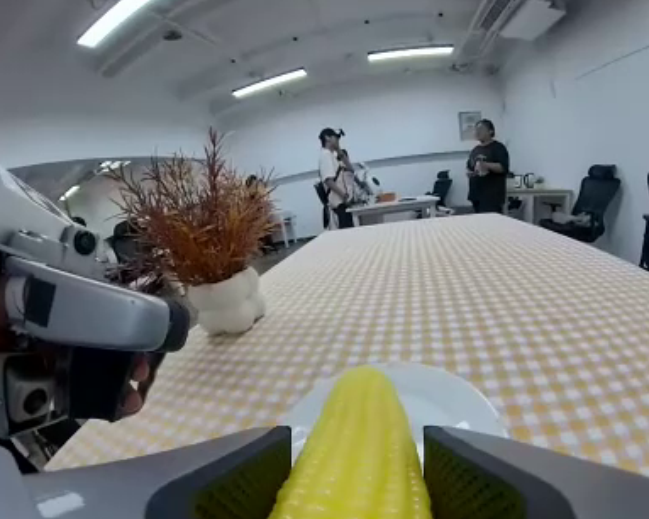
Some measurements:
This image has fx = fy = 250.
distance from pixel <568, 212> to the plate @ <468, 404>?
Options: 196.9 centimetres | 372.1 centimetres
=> 372.1 centimetres
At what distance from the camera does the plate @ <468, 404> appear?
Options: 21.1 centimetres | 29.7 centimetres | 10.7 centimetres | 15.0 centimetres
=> 15.0 centimetres
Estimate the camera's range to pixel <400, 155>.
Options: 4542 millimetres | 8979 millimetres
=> 4542 millimetres
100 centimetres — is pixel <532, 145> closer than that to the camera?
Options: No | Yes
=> No
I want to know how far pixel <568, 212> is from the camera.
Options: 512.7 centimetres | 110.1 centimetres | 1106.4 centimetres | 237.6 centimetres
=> 237.6 centimetres
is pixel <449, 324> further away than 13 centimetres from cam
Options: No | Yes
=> Yes
